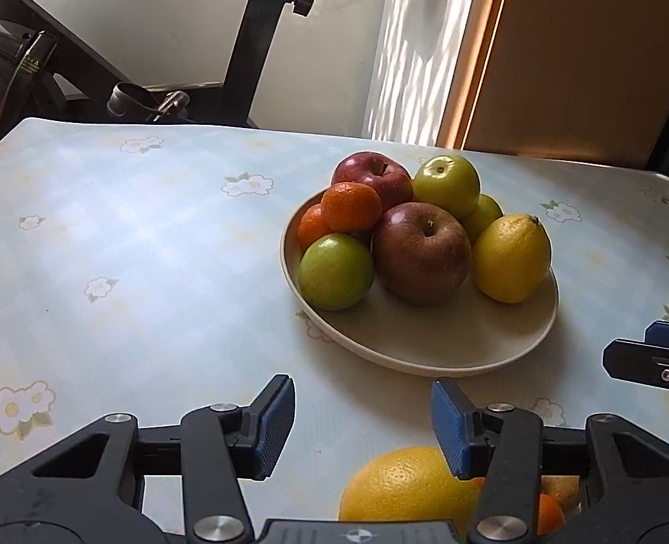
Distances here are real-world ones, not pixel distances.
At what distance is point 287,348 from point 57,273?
0.587 feet

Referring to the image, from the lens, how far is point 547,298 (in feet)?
1.030

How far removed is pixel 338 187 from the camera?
29.6 cm

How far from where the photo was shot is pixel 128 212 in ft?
1.207

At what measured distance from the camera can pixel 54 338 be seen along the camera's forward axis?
0.267 metres

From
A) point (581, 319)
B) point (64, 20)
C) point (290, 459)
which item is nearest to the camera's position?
point (290, 459)

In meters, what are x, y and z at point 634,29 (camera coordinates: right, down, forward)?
(0.363, -0.300, 0.449)

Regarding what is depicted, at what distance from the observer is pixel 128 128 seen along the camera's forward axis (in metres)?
0.481

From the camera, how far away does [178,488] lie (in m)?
0.211

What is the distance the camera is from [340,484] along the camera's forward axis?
228mm

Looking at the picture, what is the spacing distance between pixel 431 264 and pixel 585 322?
0.487ft

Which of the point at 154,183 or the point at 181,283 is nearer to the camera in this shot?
the point at 181,283

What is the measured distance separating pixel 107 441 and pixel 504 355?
0.855 ft

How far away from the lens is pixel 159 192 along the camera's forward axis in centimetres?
39.2

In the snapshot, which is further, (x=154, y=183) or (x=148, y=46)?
(x=148, y=46)

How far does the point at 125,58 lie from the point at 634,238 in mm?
1084

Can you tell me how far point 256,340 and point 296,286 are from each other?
0.138 feet

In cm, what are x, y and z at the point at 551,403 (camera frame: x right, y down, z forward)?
(13.7, 8.4, 27.5)

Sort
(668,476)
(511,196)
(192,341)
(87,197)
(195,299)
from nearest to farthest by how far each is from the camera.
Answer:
(668,476) → (192,341) → (195,299) → (87,197) → (511,196)

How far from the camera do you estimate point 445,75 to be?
23.96 inches

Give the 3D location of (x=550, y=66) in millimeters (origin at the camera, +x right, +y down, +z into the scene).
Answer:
(253, -245, 491)

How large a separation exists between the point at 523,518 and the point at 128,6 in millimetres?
1166

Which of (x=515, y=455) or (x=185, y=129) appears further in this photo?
(x=185, y=129)
